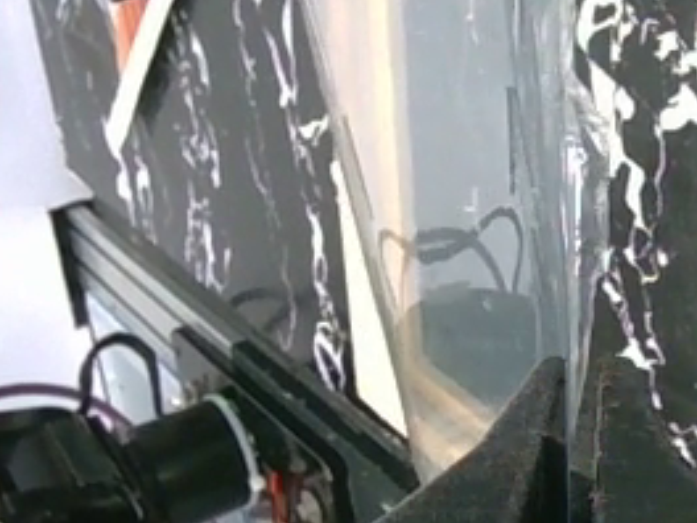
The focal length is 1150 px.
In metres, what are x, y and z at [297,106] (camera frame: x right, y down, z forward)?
(-0.019, -0.063, 0.487)

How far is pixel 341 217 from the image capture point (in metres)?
0.481

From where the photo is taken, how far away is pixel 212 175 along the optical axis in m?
0.599

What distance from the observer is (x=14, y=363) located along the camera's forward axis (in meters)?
0.920

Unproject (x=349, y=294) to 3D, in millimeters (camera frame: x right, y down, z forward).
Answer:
(3, 14, 495)

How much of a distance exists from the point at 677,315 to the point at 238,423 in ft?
1.226

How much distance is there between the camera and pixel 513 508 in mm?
91

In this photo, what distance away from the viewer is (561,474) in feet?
0.326

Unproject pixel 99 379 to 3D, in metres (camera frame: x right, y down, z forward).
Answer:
(-0.180, 0.089, 0.938)

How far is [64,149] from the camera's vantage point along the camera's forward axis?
837 millimetres

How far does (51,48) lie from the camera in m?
0.791

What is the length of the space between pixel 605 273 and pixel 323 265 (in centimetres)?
19.8

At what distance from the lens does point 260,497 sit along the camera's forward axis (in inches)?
25.74

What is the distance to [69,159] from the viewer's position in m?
0.833

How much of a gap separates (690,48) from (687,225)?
0.156 ft
